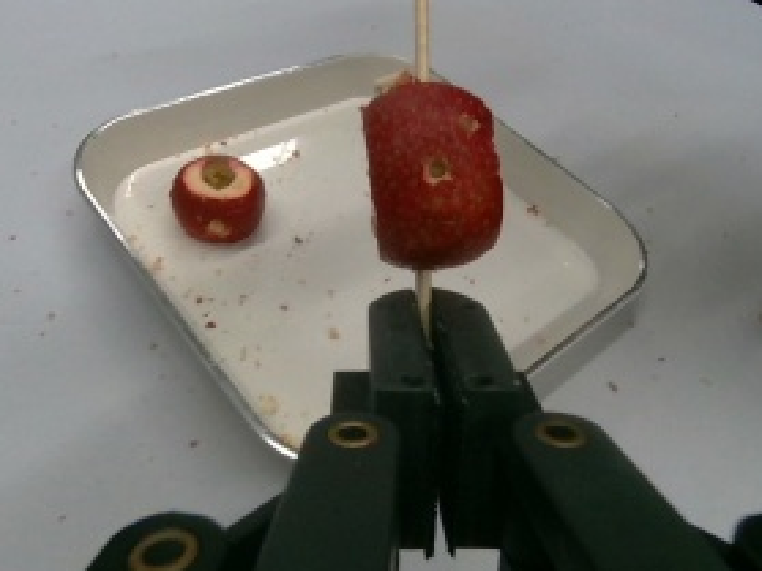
nearest to cam (the thin wooden skewer at 427,299|the shallow white tray at 266,299): the thin wooden skewer
the red fruit at 217,187 est. width: 28 mm
the red fruit at 217,187 depth: 188 mm
